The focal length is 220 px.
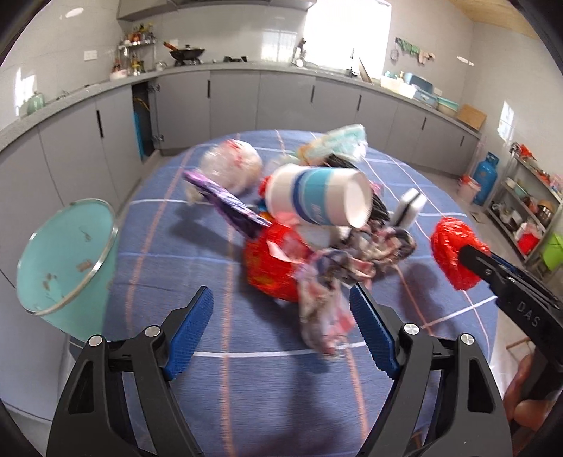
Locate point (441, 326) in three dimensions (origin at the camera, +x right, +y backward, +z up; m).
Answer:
(0.164, -0.157, -0.096)

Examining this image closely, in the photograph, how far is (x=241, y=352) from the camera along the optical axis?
135 mm

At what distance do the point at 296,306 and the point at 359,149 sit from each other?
0.235 metres

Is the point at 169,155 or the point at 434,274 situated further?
the point at 169,155

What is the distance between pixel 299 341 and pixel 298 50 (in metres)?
2.349

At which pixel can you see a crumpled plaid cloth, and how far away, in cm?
[327, 306], 13.7 cm

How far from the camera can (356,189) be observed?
0.180 meters

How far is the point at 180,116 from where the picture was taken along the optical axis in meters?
1.446

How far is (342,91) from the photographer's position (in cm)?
147.1

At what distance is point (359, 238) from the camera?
191 millimetres

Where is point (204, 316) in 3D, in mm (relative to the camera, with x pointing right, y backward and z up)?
(-35, -94, -41)

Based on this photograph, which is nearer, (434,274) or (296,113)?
(434,274)

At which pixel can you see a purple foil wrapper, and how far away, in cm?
[229, 204], 19.0 cm

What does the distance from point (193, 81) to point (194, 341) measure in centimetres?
178.5

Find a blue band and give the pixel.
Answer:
(320, 200)

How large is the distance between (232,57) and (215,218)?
215.6cm

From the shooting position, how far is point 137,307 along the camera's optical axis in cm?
14.6

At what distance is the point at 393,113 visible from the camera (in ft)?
5.330

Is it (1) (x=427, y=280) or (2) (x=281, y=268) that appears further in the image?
(1) (x=427, y=280)

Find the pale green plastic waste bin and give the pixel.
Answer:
(67, 260)

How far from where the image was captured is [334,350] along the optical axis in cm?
12.9
